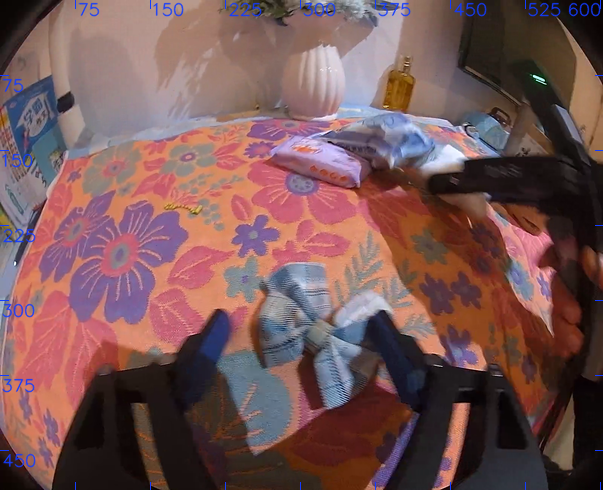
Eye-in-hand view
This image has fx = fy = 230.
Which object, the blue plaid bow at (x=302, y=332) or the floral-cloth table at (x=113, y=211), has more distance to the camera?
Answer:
The floral-cloth table
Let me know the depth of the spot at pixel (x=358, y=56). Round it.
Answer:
12 inches
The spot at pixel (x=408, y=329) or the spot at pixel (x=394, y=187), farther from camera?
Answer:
The spot at pixel (x=394, y=187)
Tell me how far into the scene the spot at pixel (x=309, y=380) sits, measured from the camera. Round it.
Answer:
4 inches
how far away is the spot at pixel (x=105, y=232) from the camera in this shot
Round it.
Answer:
6 inches
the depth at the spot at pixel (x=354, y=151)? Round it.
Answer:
8 inches
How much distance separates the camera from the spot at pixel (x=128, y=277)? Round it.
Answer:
5 inches
